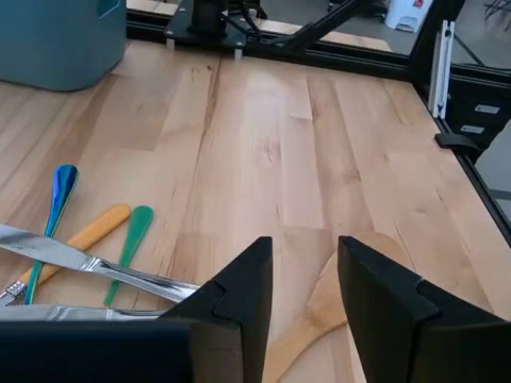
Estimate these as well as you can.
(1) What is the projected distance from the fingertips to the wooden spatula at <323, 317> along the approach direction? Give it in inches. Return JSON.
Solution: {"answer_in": 4.8}
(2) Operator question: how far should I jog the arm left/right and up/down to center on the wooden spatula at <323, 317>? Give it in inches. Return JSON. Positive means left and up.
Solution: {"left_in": -1.0, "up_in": -4.9}
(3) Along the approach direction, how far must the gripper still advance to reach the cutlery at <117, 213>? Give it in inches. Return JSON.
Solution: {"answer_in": 6.9}
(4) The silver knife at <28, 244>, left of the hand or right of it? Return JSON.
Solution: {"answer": "left"}
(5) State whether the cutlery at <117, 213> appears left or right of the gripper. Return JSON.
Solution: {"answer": "left"}
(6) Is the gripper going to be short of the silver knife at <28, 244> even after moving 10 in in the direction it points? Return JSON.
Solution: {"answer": false}
